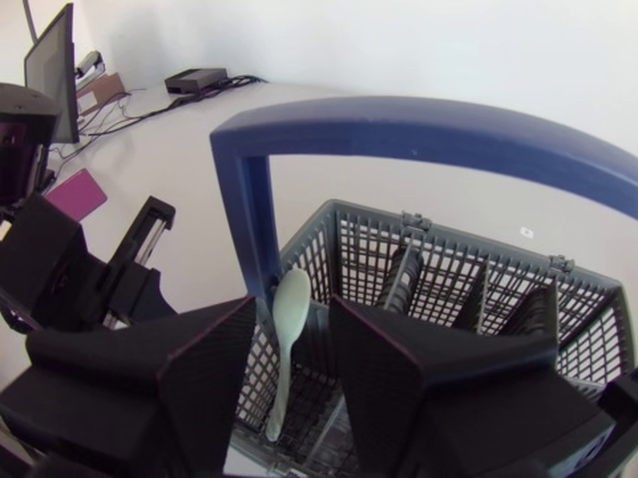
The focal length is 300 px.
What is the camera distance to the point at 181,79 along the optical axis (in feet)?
2.635

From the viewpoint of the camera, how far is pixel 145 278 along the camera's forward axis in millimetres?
138

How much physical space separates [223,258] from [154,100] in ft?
2.895

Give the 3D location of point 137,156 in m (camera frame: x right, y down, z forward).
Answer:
(-0.389, -0.177, 0.550)

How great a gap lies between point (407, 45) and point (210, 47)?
0.701 meters

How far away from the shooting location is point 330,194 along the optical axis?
39.1 cm

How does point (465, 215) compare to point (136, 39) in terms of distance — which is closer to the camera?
point (465, 215)

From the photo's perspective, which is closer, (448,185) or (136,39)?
(448,185)

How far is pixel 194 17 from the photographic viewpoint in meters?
0.779

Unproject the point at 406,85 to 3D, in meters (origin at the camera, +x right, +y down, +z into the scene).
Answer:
(0.191, -0.323, 0.567)

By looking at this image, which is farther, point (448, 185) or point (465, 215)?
point (448, 185)

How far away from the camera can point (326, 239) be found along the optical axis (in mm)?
199

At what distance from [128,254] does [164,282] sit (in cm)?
18.3

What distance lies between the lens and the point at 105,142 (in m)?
0.652

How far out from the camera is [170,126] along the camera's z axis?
642 millimetres

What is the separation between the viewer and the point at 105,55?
142.8 centimetres

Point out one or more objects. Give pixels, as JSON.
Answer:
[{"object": "pale green spoon", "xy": [290, 308]}]

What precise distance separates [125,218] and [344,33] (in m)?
0.586
